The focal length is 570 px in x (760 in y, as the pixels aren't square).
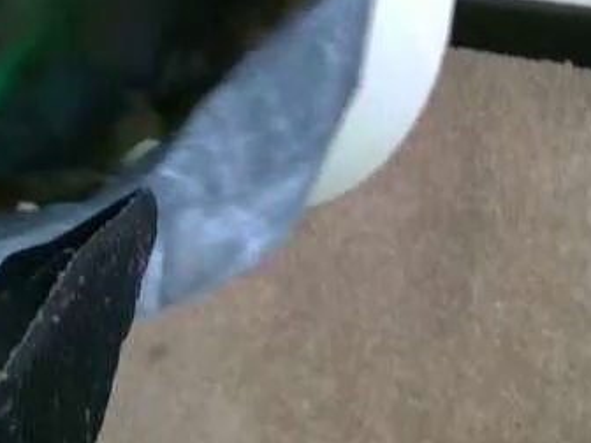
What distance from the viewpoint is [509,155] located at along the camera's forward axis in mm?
517

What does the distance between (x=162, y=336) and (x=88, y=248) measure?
16.51 inches

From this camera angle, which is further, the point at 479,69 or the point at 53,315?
the point at 479,69

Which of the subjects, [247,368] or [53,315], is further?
[247,368]

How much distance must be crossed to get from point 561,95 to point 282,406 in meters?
0.346

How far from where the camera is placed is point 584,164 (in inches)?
19.67

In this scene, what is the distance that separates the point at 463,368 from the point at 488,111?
0.669 ft

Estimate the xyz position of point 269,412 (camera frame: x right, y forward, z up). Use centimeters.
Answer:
(-1.9, 45.2, -11.1)

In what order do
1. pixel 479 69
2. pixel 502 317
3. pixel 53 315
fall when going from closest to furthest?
pixel 53 315, pixel 502 317, pixel 479 69

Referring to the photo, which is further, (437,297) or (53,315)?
(437,297)

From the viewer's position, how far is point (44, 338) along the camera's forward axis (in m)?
0.081

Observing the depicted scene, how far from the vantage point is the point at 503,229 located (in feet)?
1.597

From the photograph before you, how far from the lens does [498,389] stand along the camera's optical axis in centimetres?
42.9

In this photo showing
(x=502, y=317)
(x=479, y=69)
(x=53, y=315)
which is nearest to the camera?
(x=53, y=315)

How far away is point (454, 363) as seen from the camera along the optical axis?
0.444 meters

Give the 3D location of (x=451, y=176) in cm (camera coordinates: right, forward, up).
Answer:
(14.5, 51.9, 3.2)

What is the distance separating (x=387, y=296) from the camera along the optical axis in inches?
18.86

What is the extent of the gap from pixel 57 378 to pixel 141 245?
1.35 inches

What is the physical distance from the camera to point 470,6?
552 mm

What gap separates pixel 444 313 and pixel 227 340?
18.1cm

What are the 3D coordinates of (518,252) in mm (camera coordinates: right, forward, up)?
(191, 476, -20)

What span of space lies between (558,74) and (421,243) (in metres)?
0.202

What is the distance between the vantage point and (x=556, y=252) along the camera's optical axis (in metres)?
0.469
